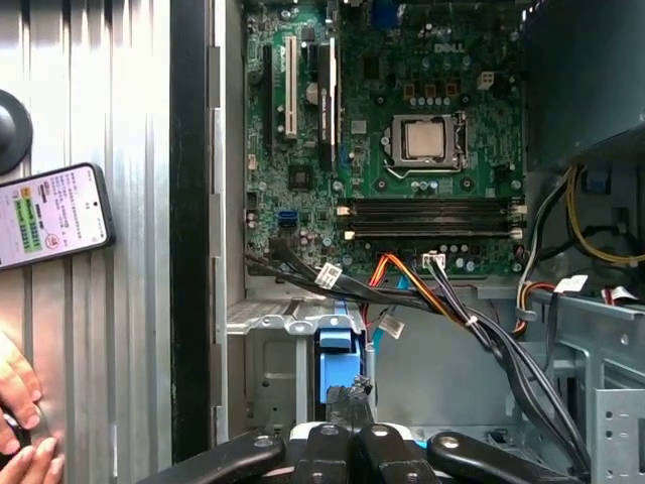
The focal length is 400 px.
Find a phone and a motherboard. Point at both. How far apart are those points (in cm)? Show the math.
Phone: at (54, 212), depth ≈ 36.2 cm
Motherboard: at (384, 106), depth ≈ 35.1 cm
Difference across the image ≈ 31.4 cm
Depth difference = 36.2 - 35.1 = 1.1 cm
Straight-line distance = √(difference across the image² + depth difference²) = √(31.4² + 1.1²) = 31.4 cm
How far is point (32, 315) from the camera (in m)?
0.374
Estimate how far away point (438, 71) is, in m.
0.349
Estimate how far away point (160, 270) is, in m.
0.370
